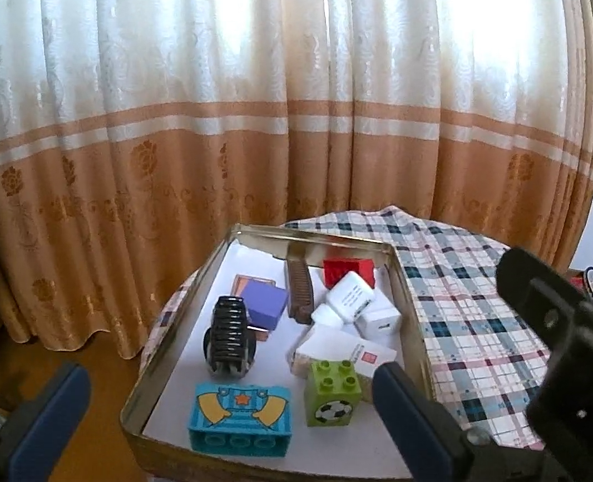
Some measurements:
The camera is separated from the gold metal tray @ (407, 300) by 0.304 m.
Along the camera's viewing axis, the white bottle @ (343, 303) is 0.290 m out.
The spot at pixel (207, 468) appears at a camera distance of 0.150 m.
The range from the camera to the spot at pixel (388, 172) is 0.690 m.
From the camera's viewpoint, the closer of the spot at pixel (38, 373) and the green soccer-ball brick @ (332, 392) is the green soccer-ball brick @ (332, 392).
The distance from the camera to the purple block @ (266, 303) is 0.288 m.
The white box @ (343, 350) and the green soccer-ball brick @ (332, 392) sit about 0.056 m from each other.
